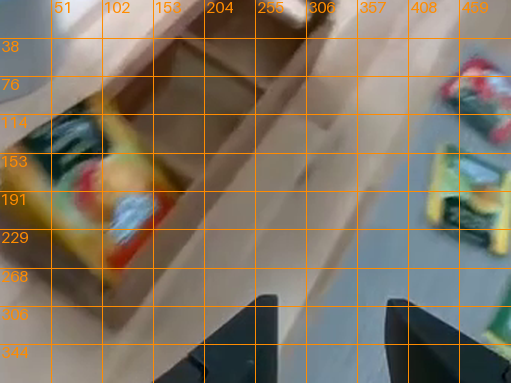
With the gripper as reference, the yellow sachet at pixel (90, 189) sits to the left.
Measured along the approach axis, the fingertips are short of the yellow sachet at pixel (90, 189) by 5 inches.
